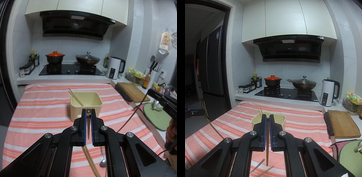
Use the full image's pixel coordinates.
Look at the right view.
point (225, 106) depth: 1034 millimeters
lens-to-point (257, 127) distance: 84 millimeters
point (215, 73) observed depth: 993 millimeters
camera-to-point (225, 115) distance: 634 millimeters
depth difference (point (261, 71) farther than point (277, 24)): 632 millimeters
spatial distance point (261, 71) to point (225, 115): 1011 millimeters
